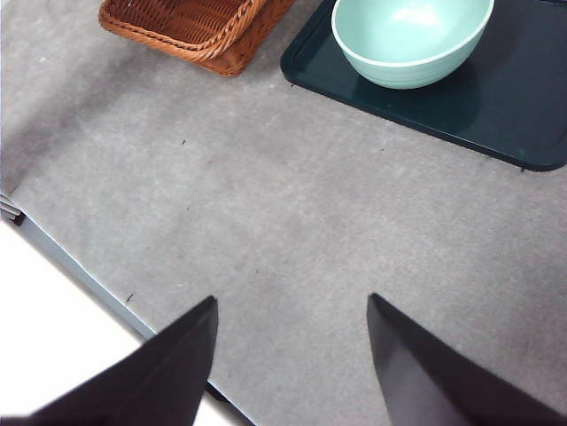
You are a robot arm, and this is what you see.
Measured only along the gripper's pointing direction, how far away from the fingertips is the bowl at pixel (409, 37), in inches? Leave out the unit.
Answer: 11.5
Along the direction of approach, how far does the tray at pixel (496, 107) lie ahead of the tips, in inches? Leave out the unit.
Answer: 8.6
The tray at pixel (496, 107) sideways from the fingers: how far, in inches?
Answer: 6.3 right
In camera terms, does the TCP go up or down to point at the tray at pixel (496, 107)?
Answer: up
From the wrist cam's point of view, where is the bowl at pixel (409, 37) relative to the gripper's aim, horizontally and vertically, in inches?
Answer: 4.2 right / 3.4 up
